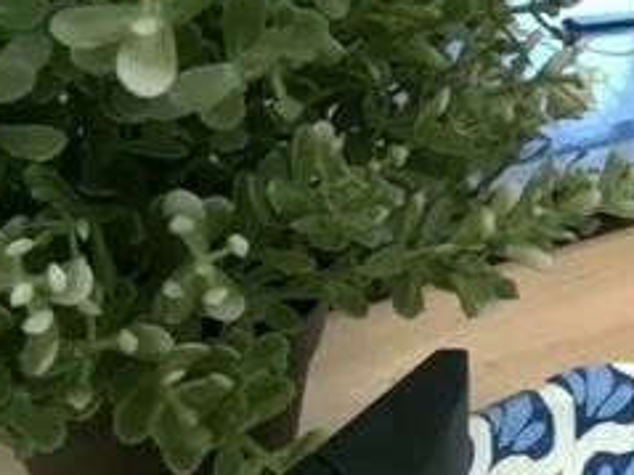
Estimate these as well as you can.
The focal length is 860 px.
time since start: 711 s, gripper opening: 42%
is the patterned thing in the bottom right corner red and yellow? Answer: no, it's blue and white
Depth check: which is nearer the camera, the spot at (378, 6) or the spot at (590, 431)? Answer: the spot at (378, 6)
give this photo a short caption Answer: leafy green plant on a wooden surface
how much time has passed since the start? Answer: 711 s
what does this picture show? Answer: a bushy green plant in a dark pot on a light wooden surface, with a black object at the bottom and a blue and white patterned item in the corner.
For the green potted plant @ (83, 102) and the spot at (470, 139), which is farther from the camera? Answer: the spot at (470, 139)
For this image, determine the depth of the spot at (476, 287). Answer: 6 inches
